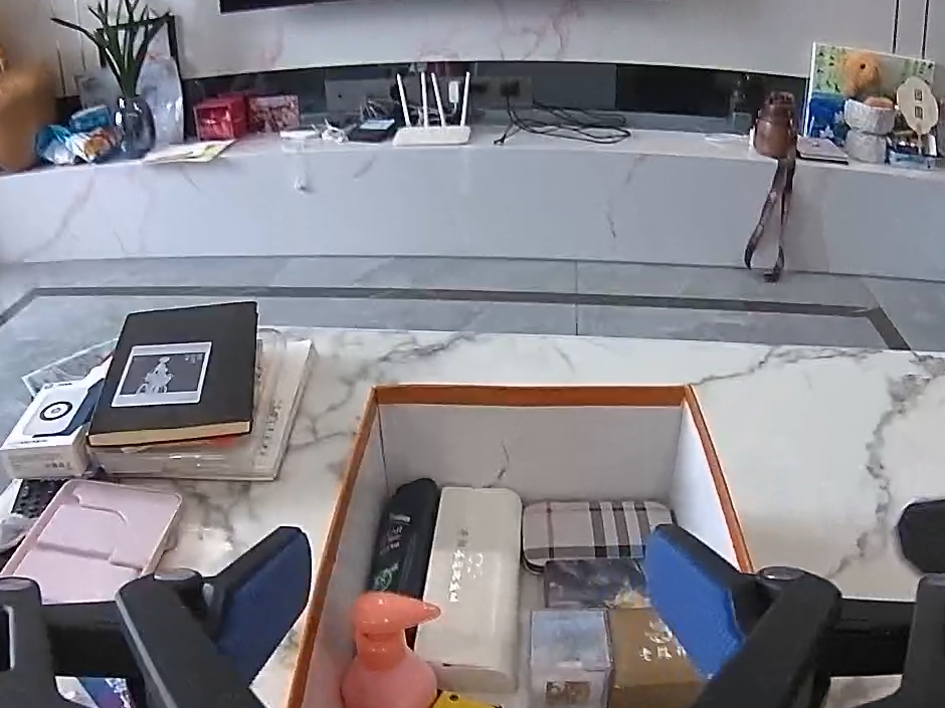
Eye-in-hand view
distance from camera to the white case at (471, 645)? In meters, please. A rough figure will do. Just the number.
0.39

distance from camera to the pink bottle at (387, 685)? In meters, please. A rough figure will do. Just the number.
0.34

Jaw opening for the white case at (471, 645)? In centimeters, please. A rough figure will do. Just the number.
5

